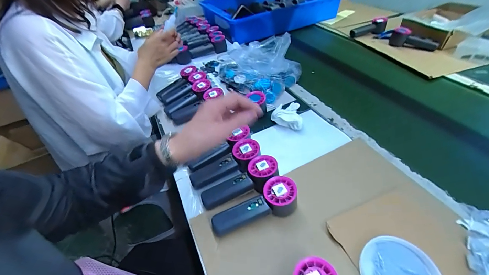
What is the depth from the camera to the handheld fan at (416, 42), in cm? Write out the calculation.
Opposite edges: (389, 38), (438, 44)
Real size parallel to the image plane ≈ 18.8 cm
Size in pixels = √((438 − 389)² + (44 − 38)²) = 49 px
Focal length ≈ 230 px
Distance from the camera = focal length × real size ÷ size in pixels = 230 × 18.8 ÷ 49 = 88.2 cm
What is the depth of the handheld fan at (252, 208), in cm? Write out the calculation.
Opposite edges: (211, 218), (297, 191)
Real size parallel to the image plane ≈ 16.0 cm
Size in pixels = √((297 − 211)² + (218 − 191)²) = 90 px
Distance from the camera = focal length × real size ÷ size in pixels = 230 × 16.0 ÷ 90 = 40.9 cm
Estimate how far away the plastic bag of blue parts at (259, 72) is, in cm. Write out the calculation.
Opposite edges: (224, 82), (298, 62)
Real size parallel to the image plane ≈ 25.0 cm
Size in pixels = √((298 − 224)² + (82 − 62)²) = 77 px
Distance from the camera = focal length × real size ÷ size in pixels = 230 × 25.0 ÷ 77 = 74.7 cm
